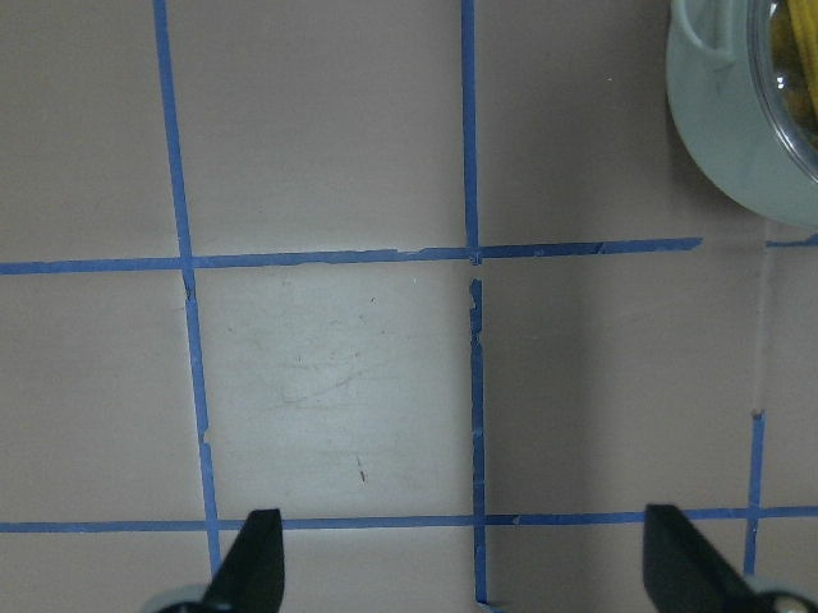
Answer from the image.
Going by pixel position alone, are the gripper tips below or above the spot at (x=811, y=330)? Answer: The gripper tips appear below the spot at (x=811, y=330) in the 2D image.
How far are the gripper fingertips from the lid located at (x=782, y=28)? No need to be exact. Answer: Around 409 millimeters to the lid located at (x=782, y=28).
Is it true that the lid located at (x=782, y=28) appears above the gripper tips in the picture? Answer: Yes.
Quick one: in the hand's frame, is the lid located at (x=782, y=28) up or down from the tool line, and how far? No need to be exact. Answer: Go 216 millimeters up.
